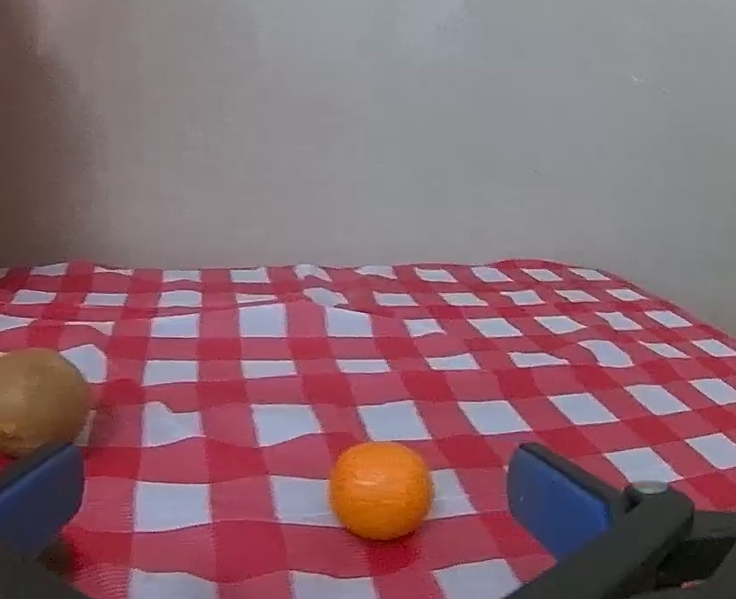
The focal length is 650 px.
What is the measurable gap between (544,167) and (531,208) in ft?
0.138

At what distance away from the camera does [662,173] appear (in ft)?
2.119

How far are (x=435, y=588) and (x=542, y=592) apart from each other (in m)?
0.156

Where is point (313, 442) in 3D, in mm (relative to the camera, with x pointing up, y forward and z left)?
(-65, 292, 24)

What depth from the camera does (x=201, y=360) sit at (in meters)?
0.362

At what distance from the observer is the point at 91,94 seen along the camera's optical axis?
0.491 meters

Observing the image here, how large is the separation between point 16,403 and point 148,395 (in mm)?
86

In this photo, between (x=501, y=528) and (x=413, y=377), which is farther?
(x=413, y=377)

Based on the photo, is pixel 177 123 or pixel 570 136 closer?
pixel 177 123

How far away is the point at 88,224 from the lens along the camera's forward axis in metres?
0.522

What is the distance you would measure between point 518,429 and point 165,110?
380 mm

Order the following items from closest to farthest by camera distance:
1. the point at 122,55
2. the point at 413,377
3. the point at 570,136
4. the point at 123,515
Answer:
the point at 123,515 < the point at 413,377 < the point at 122,55 < the point at 570,136

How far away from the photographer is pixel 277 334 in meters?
0.406

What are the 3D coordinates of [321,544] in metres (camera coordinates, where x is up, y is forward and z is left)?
(-0.089, 0.226, 0.016)

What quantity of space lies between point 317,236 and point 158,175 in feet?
0.487

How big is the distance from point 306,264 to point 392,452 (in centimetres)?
36.1

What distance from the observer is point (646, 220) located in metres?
0.656

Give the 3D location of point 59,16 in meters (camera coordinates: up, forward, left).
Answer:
(0.236, 0.464, 0.250)

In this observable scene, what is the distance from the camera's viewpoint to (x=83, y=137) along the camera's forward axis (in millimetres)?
500

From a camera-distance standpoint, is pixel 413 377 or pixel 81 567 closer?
pixel 81 567

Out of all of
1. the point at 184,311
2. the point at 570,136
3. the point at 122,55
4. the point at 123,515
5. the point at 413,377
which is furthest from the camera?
the point at 570,136

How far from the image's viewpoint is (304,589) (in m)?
0.200

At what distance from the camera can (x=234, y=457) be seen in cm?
27.4
